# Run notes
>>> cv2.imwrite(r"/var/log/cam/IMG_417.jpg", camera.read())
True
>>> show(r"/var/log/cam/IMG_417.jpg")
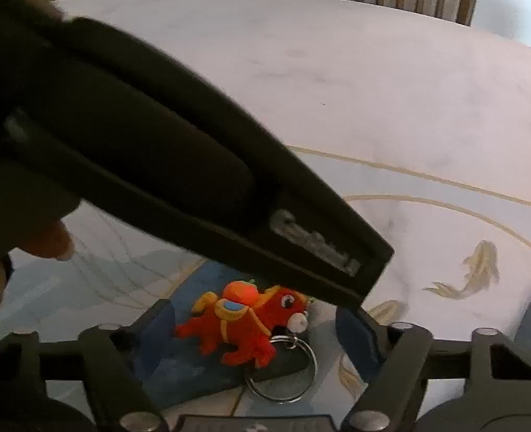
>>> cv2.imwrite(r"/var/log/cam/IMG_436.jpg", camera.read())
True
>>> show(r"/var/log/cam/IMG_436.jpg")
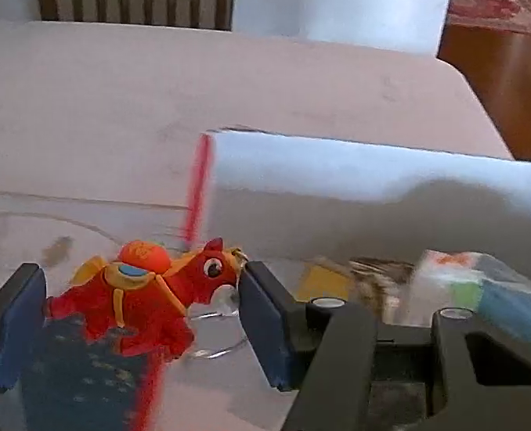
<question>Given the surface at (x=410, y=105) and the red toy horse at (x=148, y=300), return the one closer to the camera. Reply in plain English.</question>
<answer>Checking the surface at (x=410, y=105) against the red toy horse at (x=148, y=300), the one with less depth is the red toy horse at (x=148, y=300).</answer>
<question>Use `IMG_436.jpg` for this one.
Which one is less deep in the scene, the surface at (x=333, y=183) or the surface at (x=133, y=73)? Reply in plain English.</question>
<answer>Between the surface at (x=133, y=73) and the surface at (x=333, y=183), the nearer to the camera turns out to be the surface at (x=333, y=183).</answer>
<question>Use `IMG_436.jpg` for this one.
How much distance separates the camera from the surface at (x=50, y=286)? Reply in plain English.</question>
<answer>The surface at (x=50, y=286) sits 396 mm from the camera.</answer>
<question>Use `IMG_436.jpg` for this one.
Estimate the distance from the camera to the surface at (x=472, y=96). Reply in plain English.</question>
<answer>From where the picture was taken, the surface at (x=472, y=96) is about 629 mm away.</answer>
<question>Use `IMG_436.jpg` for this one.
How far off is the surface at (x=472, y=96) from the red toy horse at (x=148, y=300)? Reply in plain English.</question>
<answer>The vector from the red toy horse at (x=148, y=300) to the surface at (x=472, y=96) has a length of 575 mm.</answer>
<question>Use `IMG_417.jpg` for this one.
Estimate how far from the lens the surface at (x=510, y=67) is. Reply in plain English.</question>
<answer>The camera sees the surface at (x=510, y=67) at a depth of 326 mm.</answer>
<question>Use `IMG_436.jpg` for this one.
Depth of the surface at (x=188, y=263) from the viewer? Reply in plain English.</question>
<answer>Measured from the camera, the surface at (x=188, y=263) is 150 mm away.</answer>
